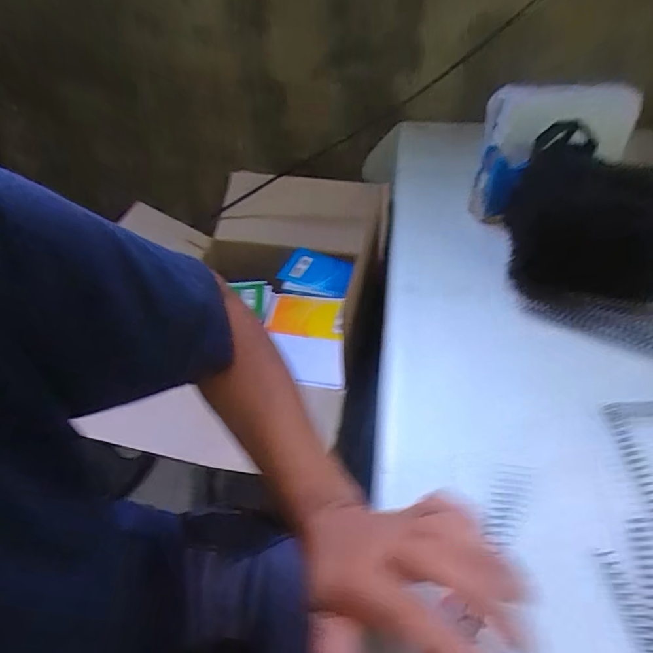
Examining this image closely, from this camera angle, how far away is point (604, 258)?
551mm

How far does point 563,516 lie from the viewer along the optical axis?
0.345 metres

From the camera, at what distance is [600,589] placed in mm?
309

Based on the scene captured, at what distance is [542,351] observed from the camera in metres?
0.465

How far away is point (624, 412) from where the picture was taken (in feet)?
1.319

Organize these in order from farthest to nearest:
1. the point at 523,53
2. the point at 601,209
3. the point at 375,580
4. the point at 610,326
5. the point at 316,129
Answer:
the point at 316,129
the point at 523,53
the point at 601,209
the point at 610,326
the point at 375,580

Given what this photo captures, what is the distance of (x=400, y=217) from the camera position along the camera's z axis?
2.275 ft

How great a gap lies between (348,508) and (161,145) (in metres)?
1.040

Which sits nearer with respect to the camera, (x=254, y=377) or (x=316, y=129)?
(x=254, y=377)

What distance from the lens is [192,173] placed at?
43.58 inches

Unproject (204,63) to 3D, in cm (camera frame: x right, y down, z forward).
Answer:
(-25.6, -55.1, 95.9)

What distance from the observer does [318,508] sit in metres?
0.300

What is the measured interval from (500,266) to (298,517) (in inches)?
14.82

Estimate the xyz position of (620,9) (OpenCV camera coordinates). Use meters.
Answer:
(0.497, -0.536, 0.772)

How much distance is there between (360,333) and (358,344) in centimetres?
2.2

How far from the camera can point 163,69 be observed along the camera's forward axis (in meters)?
0.989

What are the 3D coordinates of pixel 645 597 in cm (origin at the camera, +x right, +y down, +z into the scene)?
(21.1, 17.9, 30.2)

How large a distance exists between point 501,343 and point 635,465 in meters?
0.163

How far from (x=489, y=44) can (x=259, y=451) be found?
633 mm

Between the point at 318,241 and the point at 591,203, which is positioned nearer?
the point at 591,203

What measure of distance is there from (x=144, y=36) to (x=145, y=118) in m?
0.168

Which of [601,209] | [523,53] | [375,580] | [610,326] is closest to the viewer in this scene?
[375,580]
